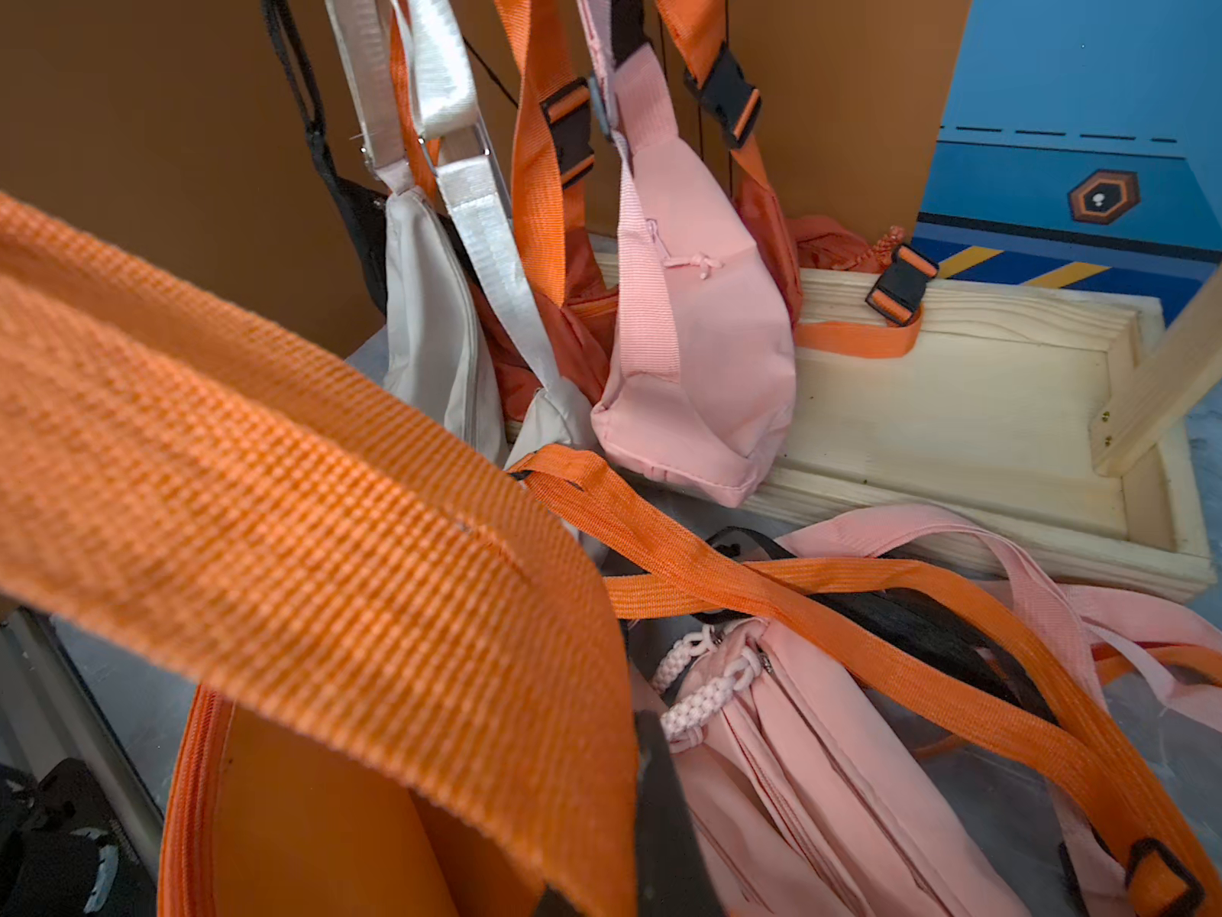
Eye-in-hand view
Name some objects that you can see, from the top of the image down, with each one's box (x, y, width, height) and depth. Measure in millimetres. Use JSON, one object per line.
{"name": "pink bag", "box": [580, 0, 216, 507], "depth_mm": 276}
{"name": "white bag", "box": [329, 0, 177, 463], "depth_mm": 404}
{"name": "white bag", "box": [392, 0, 206, 467], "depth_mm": 305}
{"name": "black bag", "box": [263, 0, 123, 314], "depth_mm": 419}
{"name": "orange bag", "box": [788, 216, 135, 143], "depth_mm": 567}
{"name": "pink bag", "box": [662, 619, 365, 298], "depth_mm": 261}
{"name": "pink bag", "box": [631, 669, 221, 248], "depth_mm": 247}

